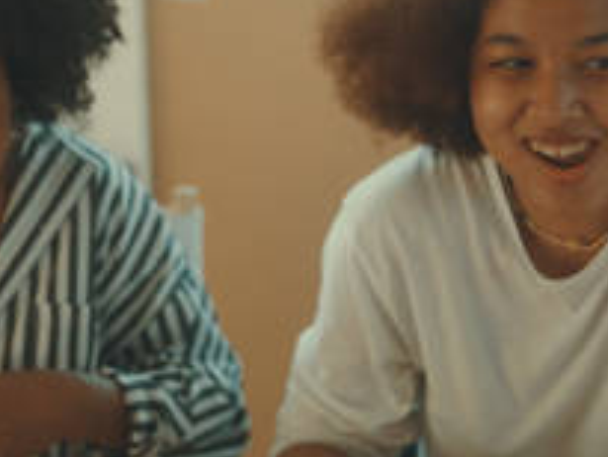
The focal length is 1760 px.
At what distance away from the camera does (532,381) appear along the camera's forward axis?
1877 mm

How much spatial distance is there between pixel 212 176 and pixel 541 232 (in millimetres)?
1002

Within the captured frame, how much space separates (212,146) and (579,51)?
1092 millimetres

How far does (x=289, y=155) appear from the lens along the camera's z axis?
9.22 feet

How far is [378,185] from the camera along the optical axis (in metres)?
1.96

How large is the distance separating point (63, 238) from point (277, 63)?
976mm

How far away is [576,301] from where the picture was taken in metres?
1.86

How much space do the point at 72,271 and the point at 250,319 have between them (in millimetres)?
986

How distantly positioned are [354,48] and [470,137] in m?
0.17

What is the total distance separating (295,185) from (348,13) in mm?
815

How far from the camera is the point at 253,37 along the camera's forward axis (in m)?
2.79

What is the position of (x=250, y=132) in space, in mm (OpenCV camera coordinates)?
(-85, -153, 2810)

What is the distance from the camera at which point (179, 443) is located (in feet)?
5.96

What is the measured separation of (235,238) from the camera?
2826 mm

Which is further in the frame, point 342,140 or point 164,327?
point 342,140

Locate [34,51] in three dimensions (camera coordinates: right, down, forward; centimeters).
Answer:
(-28, -18, 182)

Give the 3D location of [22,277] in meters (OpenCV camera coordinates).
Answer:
(-0.29, 0.05, 1.84)

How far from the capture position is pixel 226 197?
2824mm

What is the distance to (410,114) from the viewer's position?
6.47 ft

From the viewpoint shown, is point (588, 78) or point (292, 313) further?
point (292, 313)

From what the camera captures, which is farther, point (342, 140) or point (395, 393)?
point (342, 140)
